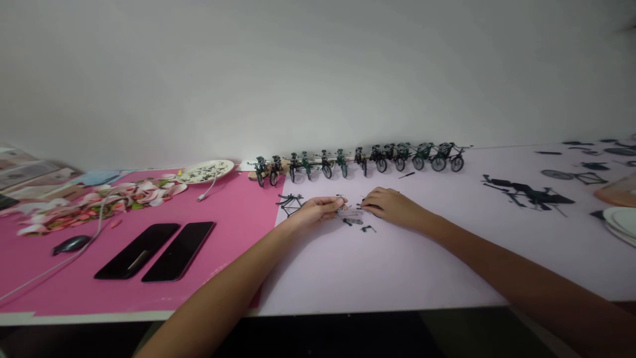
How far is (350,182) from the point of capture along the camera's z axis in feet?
1.79

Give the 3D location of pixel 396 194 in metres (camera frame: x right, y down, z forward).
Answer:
(0.183, 0.046, 0.361)

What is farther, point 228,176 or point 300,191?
point 228,176

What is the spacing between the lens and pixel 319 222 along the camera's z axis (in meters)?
0.37

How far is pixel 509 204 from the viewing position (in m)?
0.41

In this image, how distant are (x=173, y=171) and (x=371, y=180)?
90.0 centimetres

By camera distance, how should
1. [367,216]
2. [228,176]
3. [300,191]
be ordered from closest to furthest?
[367,216], [300,191], [228,176]

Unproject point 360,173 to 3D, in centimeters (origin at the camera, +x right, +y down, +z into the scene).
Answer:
(16.2, -3.1, 58.3)

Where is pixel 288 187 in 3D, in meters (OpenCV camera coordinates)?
(-0.101, 0.036, 0.545)

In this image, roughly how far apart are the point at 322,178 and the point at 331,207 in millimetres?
252

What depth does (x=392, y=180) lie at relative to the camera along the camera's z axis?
0.54 metres

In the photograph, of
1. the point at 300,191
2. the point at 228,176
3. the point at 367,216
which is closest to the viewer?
the point at 367,216

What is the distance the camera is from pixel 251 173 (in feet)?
2.08

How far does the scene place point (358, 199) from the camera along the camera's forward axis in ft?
1.52

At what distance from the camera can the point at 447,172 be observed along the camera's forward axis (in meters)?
0.56

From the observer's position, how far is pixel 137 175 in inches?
28.73

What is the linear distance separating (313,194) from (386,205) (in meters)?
0.23

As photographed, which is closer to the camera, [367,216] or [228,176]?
[367,216]

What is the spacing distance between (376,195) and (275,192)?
0.32m

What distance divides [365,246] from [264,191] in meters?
0.38

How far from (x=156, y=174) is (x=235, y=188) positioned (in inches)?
19.38

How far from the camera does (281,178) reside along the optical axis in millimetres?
590
